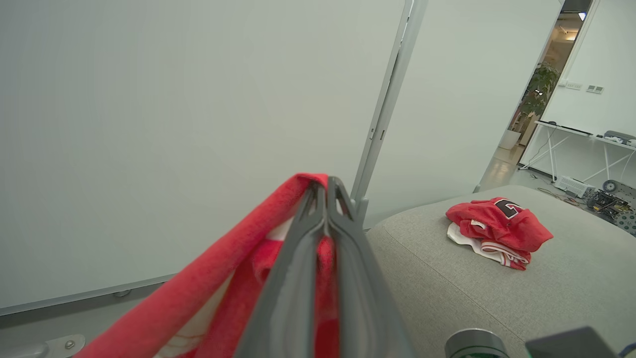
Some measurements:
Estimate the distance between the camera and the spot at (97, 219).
approximately 45.7 cm
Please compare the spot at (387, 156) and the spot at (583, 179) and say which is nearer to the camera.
the spot at (387, 156)
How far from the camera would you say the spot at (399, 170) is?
approximately 94.7 cm
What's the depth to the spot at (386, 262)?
approximately 52.0 cm
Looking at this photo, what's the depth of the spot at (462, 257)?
approximately 47.5 cm
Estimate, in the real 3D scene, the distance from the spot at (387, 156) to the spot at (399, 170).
approximately 11.5 cm
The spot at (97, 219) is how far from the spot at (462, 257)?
approximately 72.7 cm
